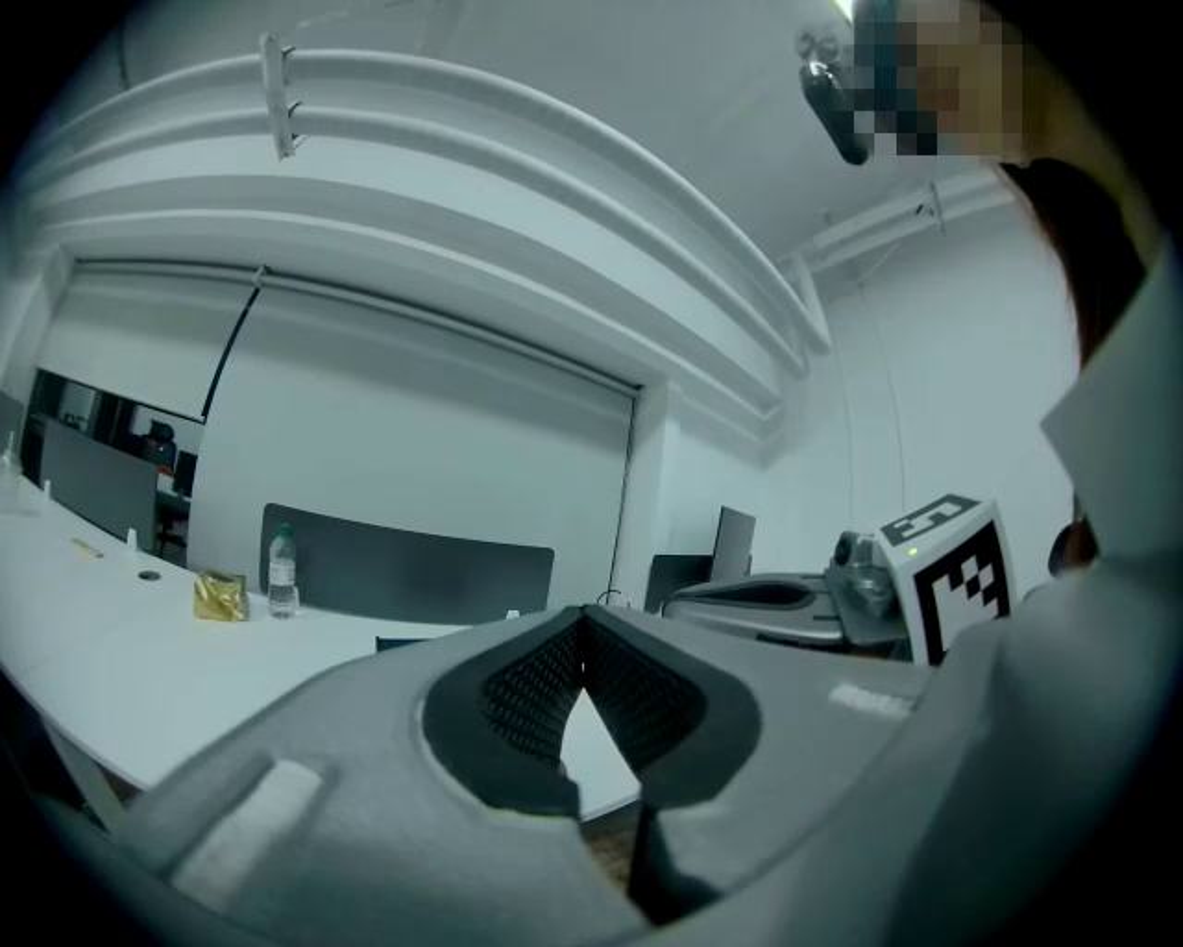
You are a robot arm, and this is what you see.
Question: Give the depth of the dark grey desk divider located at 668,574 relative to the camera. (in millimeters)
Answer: 1088

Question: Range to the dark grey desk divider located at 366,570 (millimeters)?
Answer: 582

